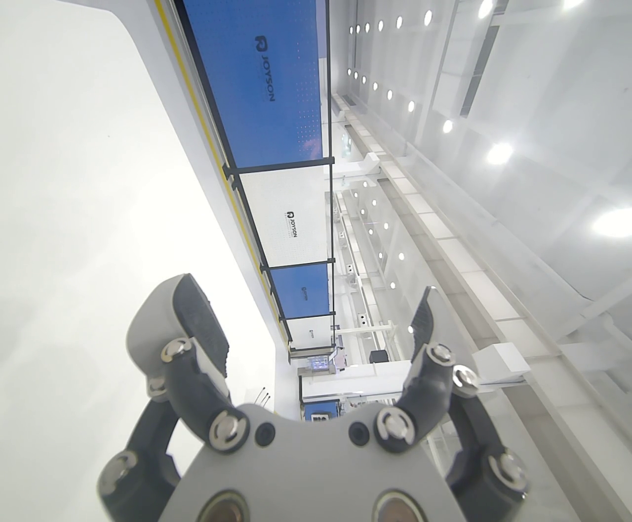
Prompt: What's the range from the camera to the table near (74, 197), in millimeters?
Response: Roughly 198 millimeters

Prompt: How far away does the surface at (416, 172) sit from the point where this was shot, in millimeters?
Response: Roughly 5342 millimeters

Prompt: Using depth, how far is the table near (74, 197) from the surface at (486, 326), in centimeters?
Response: Roughly 493.7 centimeters

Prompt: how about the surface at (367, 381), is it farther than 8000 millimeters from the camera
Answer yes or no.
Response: No

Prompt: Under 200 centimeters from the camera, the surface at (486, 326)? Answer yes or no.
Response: No

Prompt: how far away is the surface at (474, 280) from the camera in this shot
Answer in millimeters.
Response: Roughly 3936 millimeters

